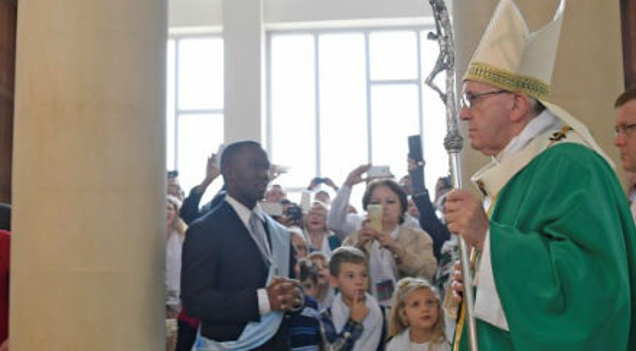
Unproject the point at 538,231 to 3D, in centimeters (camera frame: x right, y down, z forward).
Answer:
(55, 14, 198)

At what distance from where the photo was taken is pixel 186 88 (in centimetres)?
1283

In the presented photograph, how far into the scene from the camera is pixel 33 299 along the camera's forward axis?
10.1 feet

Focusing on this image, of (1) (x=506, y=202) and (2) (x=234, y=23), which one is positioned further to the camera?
(2) (x=234, y=23)

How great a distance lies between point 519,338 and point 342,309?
2204mm

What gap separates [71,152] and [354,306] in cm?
163

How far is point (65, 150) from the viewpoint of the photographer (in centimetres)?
310

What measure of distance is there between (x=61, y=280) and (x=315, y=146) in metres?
9.68

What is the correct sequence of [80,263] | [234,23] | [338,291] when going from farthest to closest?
[234,23] → [338,291] → [80,263]

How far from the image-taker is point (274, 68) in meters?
12.7

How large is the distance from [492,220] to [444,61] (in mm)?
483

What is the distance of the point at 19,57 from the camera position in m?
3.26

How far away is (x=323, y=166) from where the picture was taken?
496 inches

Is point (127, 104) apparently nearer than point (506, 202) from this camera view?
No

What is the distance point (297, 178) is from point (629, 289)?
420 inches

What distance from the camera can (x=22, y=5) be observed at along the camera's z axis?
3253 millimetres

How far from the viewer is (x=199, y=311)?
323 cm

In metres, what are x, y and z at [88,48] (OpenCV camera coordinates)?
(-0.93, -0.52, 3.16)

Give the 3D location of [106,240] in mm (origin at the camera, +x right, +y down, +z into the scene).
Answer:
(-847, 259, 3098)

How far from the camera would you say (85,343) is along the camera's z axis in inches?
120

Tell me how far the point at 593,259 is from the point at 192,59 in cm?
1136

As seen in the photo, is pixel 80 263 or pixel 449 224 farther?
pixel 80 263

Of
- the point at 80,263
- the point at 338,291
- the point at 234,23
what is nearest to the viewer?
the point at 80,263
